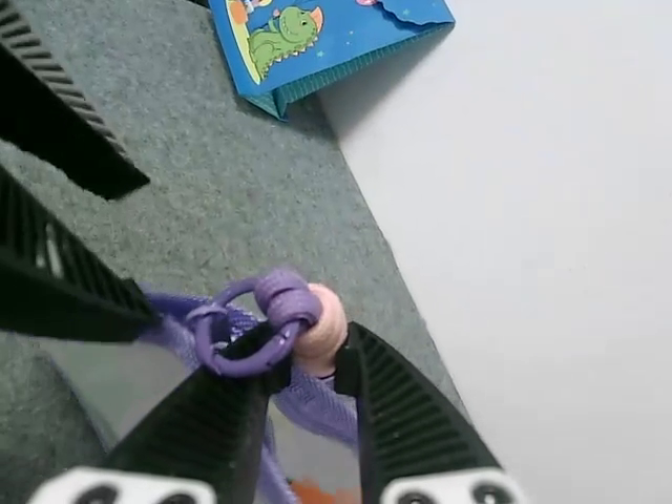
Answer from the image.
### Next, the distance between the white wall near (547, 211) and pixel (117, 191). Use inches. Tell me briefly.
Somewhere around 15.9 inches.

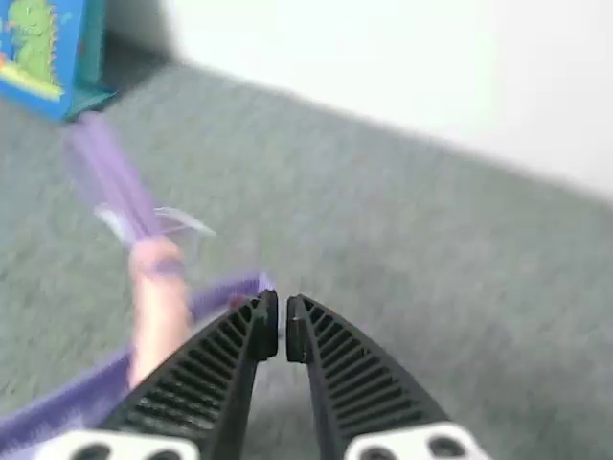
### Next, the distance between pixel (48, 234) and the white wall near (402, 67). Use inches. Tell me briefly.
Somewhere around 14.9 inches.

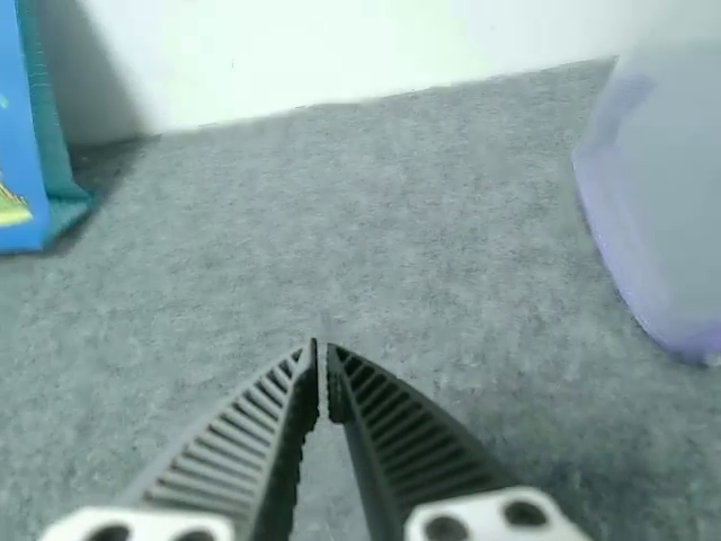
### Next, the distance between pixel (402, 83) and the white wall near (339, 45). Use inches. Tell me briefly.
Somewhere around 2.2 inches.

